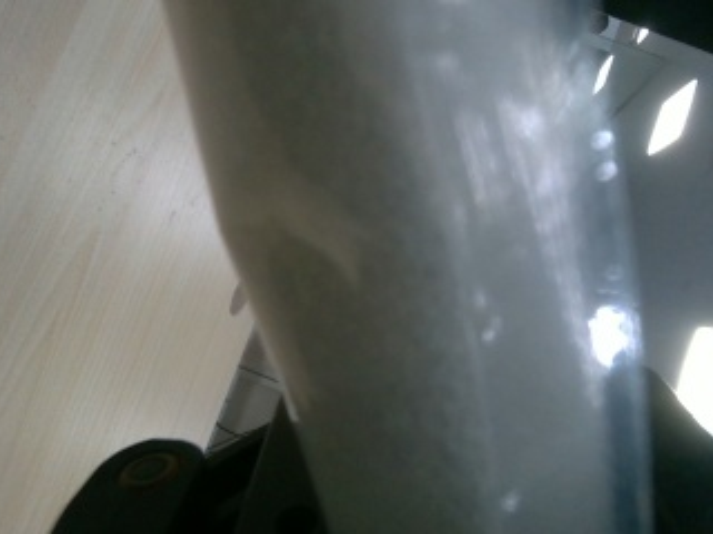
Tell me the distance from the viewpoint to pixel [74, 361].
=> It's 31.6 centimetres away.
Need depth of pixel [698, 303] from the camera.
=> 207.1 centimetres.
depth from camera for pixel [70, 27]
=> I'd say 22.4 centimetres.
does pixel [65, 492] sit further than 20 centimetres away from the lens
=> Yes
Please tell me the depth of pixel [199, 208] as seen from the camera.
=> Maybe 40.3 centimetres.
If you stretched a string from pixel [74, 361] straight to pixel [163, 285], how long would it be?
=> Around 9.2 centimetres.
